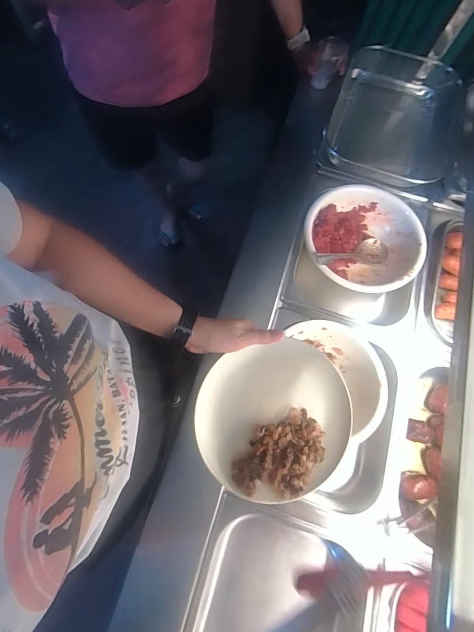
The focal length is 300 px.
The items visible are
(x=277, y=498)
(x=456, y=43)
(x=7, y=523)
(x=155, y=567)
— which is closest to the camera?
(x=7, y=523)

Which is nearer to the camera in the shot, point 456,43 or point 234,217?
point 456,43

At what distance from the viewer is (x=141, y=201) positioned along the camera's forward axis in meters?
1.552

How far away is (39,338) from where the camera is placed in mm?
196

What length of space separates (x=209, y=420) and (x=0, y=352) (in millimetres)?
307

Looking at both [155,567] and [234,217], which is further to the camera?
[234,217]

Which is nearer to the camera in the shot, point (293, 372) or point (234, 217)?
point (293, 372)

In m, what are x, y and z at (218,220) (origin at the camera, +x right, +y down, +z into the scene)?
(-0.105, -0.505, 1.519)

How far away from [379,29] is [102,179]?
1.403 m

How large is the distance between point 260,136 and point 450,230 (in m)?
1.353

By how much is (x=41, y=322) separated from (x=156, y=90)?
0.775 m

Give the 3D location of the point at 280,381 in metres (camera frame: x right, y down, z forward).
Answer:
(0.061, 0.092, 0.456)

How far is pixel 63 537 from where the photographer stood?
0.204m

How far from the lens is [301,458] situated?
44.0cm

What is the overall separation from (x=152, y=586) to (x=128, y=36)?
1.042m

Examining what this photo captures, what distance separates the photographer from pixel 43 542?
19.0 centimetres

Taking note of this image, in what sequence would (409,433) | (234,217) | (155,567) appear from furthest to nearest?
(234,217)
(409,433)
(155,567)

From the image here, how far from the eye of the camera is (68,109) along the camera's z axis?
1456 millimetres

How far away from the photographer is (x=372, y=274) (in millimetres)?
688

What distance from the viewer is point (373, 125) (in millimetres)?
879

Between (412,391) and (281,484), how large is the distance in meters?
0.347

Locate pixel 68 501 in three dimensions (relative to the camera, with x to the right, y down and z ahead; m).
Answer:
(-0.118, 0.127, 0.210)

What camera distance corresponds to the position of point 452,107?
745 mm
